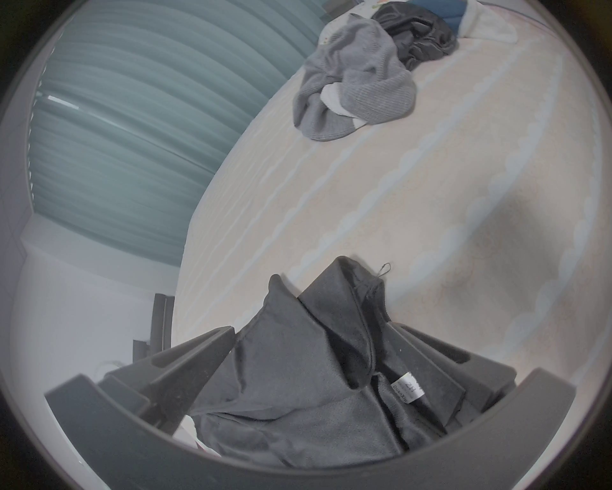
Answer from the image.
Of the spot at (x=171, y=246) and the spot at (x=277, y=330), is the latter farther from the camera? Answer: No.
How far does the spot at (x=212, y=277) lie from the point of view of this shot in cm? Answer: 39.2
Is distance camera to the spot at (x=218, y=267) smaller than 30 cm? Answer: No.
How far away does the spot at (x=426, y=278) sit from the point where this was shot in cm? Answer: 9.9
